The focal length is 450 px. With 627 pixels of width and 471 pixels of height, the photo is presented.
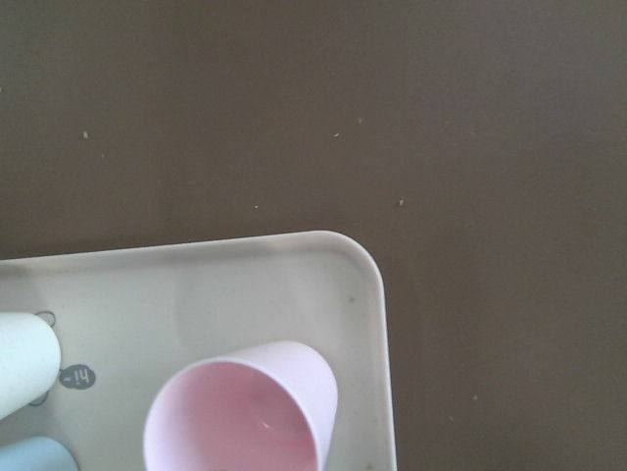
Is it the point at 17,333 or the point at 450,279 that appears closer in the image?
the point at 450,279

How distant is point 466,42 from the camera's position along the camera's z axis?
0.24 m

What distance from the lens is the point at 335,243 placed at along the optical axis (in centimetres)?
25.0

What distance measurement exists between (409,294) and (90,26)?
0.874ft

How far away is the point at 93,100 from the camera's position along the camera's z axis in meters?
0.30

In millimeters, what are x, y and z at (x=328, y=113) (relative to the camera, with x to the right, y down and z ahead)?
(8, -69, 258)

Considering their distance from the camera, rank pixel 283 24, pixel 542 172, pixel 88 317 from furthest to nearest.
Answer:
pixel 88 317 → pixel 283 24 → pixel 542 172

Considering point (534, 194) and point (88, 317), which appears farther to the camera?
point (88, 317)

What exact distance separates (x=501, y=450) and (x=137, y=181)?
260 mm

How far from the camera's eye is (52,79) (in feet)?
1.00

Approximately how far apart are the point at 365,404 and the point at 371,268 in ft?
0.25

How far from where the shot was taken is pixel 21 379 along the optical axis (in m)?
0.27

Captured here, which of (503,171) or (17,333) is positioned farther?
(17,333)

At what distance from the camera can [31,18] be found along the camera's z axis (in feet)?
1.01

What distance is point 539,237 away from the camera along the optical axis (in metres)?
0.23

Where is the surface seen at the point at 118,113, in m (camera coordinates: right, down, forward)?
(-0.127, -0.078, 0.292)

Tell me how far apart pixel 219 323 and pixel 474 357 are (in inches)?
5.70

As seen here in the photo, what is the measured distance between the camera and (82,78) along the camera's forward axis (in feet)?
0.98

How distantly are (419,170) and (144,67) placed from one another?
18.5cm

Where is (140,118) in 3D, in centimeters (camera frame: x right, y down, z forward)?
(-11.1, -7.3, 28.8)

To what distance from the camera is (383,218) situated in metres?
0.25

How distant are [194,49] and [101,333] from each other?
188 mm

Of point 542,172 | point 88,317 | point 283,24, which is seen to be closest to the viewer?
point 542,172
